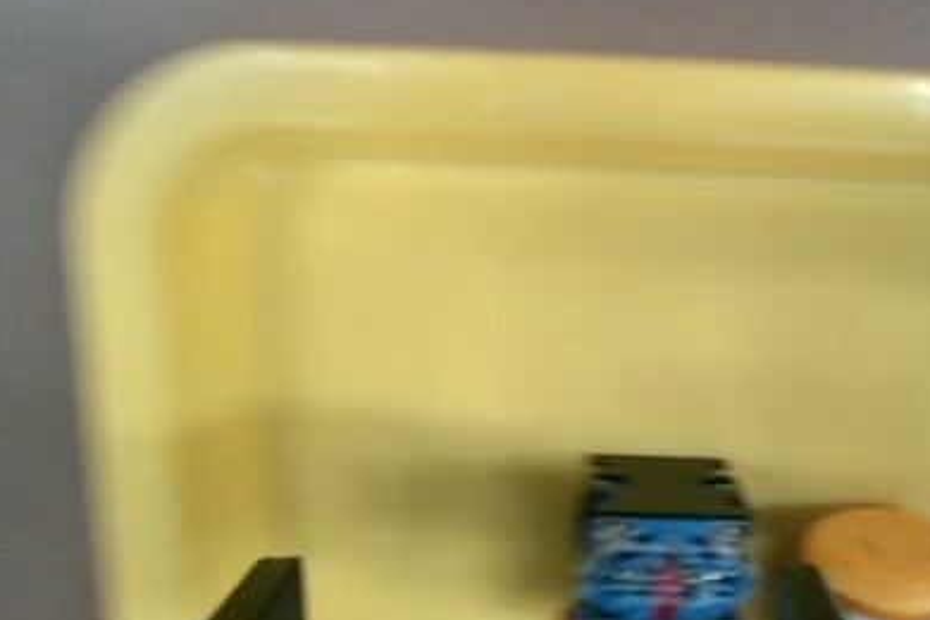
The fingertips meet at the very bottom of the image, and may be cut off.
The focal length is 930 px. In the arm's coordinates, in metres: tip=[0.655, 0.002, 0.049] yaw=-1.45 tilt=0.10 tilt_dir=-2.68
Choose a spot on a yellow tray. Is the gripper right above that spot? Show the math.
Yellow tray: at (387, 280)
Going straight down, the gripper lands at: (550, 470)
Error right in the image ≈ -0.035 m
Error up in the image ≈ 0.047 m
Image right, in the arm's axes = (cos(yaw), sin(yaw)) = (cos(-1.45), sin(-1.45)) = (0.121, -0.993)
Image up, in the arm's axes = (-sin(yaw), cos(yaw)) = (0.993, 0.121)
Move = error right × image right + error up × image up = -0.035 × (0.121, -0.993) + 0.047 × (0.993, 0.121) = (0.042, 0.040) m
New position = tip + move = (0.655, 0.002) + (0.042, 0.040) = (0.697, 0.042) m
Length of the move = √(0.042² + 0.040²) = 0.058 m
Lined up (within 0.02 m)? 0.058 ≥ 0.02, so no
